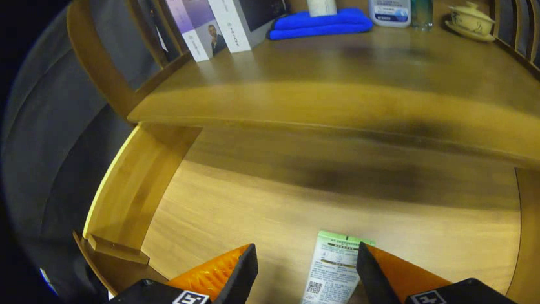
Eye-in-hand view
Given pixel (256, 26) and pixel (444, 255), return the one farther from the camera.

pixel (256, 26)

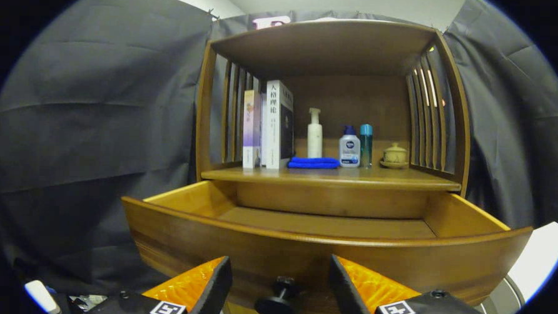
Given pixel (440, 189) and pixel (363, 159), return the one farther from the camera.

pixel (363, 159)

